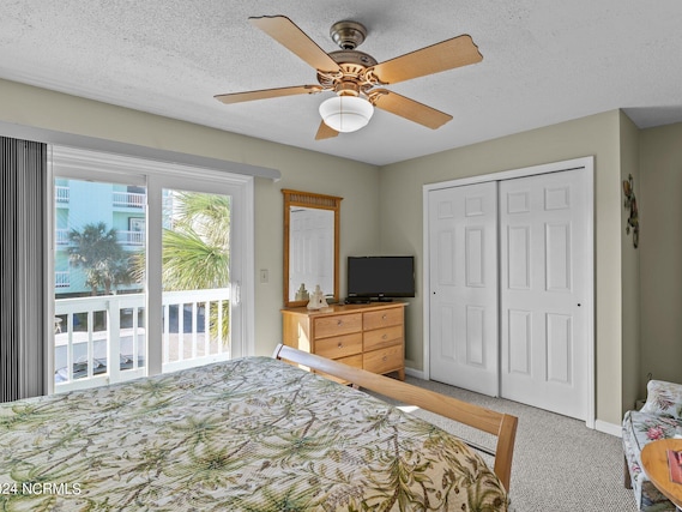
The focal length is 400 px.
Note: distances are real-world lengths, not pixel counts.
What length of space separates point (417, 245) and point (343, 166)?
1187 mm

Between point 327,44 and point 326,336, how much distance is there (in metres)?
2.34

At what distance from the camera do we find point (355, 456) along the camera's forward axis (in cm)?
122

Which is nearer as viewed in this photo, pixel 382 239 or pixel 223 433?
pixel 223 433

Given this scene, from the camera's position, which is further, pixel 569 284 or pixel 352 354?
pixel 352 354

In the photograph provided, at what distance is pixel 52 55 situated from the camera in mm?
2211

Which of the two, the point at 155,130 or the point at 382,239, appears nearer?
the point at 155,130

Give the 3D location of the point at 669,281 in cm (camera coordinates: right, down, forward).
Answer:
(271, 21, 319)

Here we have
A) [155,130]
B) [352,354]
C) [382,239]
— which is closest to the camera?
[155,130]

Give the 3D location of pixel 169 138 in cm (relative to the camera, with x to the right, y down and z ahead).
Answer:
(-132, -91, 316)

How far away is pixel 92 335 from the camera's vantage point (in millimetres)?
2992

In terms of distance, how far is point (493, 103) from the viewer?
2.79 metres

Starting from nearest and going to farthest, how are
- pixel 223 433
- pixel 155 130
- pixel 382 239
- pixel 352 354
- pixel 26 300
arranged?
pixel 223 433, pixel 26 300, pixel 155 130, pixel 352 354, pixel 382 239

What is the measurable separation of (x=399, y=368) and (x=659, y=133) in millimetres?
3136

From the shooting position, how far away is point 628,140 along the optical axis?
3.03 meters

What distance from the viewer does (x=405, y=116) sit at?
6.95 ft

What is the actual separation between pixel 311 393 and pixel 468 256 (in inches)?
102

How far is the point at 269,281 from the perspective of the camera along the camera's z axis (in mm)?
3750

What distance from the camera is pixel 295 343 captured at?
363cm

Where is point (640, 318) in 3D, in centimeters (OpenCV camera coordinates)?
(258, 54, 333)

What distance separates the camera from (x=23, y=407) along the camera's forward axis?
168cm

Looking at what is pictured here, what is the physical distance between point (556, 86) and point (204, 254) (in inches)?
115

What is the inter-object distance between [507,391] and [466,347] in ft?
1.74
